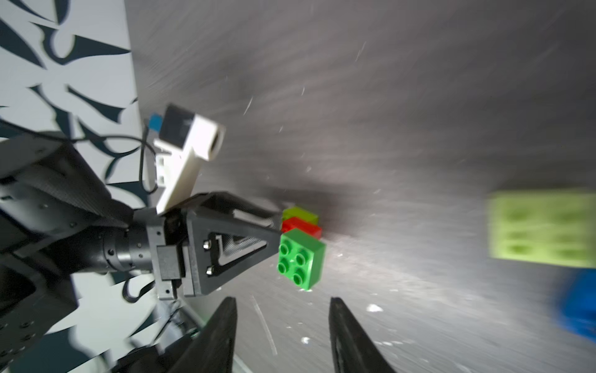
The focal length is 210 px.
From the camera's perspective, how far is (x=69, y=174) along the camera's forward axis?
0.149m

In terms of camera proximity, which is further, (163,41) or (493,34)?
(163,41)

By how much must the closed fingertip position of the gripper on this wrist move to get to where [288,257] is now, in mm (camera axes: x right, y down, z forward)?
(0, 1, 71)

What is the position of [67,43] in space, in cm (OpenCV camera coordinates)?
(-49.5, -30.4, 46.9)

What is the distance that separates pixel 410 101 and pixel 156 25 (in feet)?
1.579

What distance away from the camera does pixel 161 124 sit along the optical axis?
0.585 feet

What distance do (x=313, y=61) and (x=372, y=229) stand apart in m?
0.151

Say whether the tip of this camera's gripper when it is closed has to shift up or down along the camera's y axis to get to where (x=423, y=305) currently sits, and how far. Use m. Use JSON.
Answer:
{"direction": "down", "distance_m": 0.034}

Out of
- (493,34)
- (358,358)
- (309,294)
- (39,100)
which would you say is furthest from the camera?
(39,100)

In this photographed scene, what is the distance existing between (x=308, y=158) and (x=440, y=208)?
116 mm

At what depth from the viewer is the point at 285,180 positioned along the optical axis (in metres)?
0.235

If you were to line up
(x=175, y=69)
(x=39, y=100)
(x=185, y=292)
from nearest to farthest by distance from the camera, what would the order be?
(x=185, y=292)
(x=175, y=69)
(x=39, y=100)

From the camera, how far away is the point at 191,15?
0.312m

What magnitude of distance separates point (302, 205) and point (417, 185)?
0.359ft

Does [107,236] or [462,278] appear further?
[107,236]

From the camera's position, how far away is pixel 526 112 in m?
0.115

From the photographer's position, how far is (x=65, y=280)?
184 mm

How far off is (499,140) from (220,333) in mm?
173

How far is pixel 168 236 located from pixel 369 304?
18.2 cm

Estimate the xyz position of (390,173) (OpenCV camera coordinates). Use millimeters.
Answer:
(81, -10, 163)

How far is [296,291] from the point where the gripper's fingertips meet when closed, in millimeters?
167

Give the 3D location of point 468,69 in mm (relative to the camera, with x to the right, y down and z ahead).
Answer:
(111, -68, 127)

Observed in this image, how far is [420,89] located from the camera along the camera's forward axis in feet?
0.472

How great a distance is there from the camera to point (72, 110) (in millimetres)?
481

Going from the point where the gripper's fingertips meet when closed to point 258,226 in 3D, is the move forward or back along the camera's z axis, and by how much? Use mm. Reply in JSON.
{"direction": "forward", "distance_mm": 87}

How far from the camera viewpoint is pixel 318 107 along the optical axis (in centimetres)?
19.7

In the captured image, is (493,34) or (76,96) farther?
(76,96)
